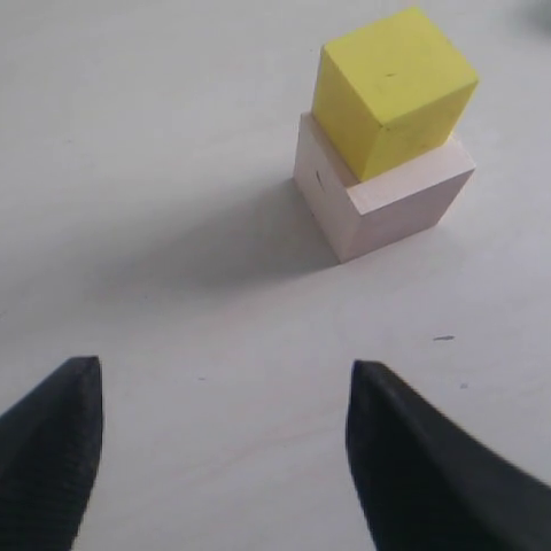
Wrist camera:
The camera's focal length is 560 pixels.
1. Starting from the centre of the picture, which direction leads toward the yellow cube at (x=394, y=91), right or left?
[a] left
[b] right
b
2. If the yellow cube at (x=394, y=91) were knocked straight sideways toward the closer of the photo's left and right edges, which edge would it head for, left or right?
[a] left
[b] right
b
